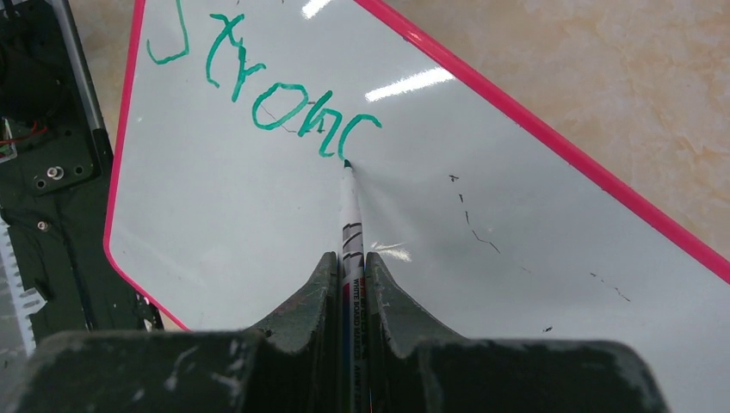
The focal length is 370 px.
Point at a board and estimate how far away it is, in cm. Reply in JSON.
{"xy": [277, 88], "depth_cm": 18.0}
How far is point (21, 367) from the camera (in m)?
0.354
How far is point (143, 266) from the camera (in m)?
0.305
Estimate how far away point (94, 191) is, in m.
0.367
